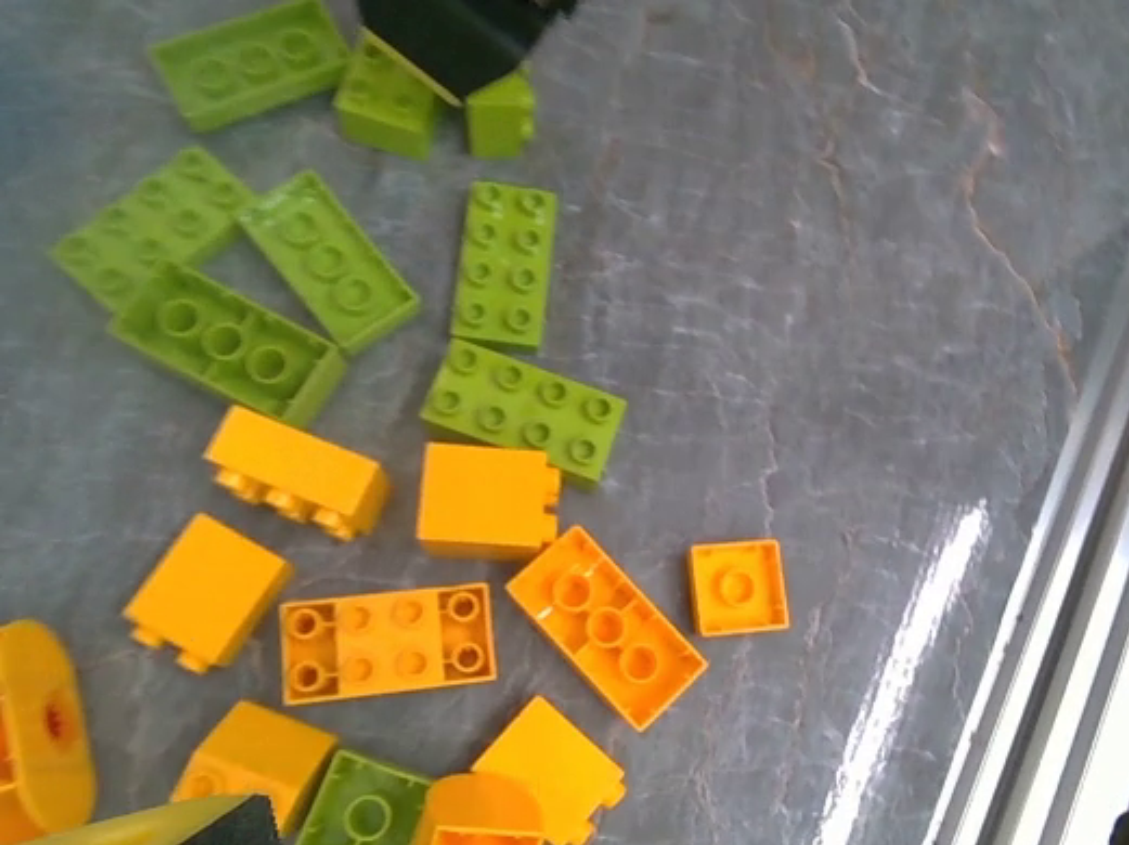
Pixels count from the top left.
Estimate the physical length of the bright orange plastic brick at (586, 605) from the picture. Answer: 64 millimeters
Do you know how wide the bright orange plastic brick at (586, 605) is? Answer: 32 millimeters
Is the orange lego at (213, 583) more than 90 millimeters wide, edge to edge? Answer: Nope
